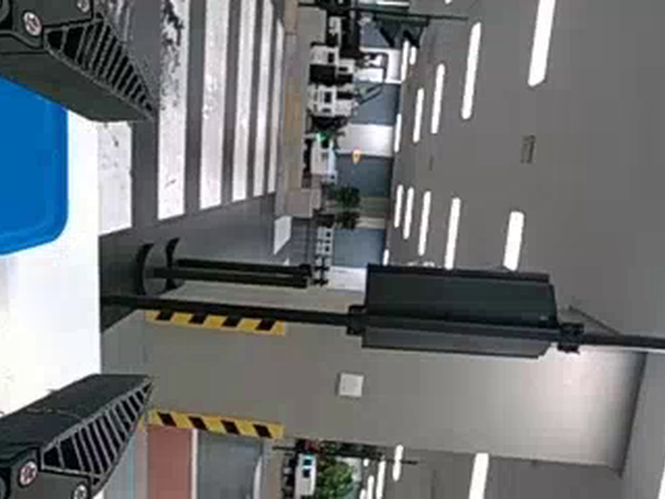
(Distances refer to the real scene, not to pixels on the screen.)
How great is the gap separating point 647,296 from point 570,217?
1043 mm

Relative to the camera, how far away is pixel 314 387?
2499 mm

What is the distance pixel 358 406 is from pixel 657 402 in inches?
58.94

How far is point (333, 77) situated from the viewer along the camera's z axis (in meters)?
9.060

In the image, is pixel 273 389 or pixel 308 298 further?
pixel 308 298

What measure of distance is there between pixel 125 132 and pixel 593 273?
9.548 feet

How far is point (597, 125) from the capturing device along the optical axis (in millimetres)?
3076

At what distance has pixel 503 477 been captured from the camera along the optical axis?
396.0 cm

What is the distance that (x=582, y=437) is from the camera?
250.5 centimetres

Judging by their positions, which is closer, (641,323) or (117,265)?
(117,265)

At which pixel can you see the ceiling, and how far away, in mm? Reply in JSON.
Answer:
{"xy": [626, 156], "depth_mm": 2718}

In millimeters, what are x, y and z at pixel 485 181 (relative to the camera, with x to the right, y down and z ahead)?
(1788, -796, 5336)

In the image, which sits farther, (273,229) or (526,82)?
(273,229)

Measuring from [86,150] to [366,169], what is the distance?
10.651 m

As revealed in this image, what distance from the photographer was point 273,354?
8.112 feet

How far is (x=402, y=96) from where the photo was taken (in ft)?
34.291

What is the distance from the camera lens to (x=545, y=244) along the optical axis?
12.197ft

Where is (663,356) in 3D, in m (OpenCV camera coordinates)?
(1.637, 0.531, 2.258)
